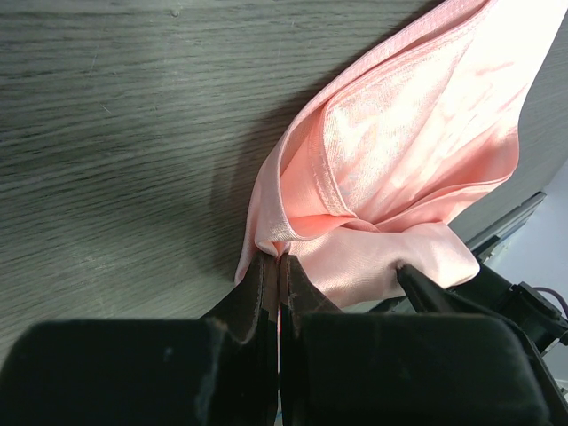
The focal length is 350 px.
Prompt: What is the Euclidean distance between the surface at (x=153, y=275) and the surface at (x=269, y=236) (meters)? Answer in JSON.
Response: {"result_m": 0.045}

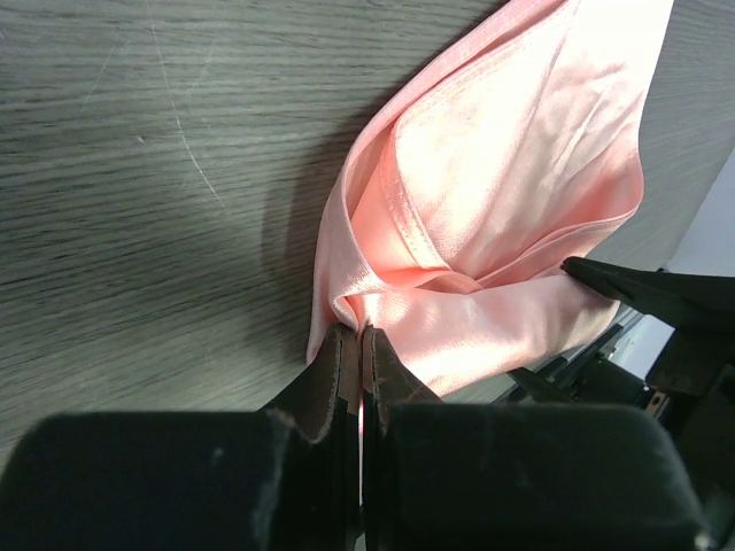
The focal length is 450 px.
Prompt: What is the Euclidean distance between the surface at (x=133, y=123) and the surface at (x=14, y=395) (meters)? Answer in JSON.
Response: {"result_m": 0.065}

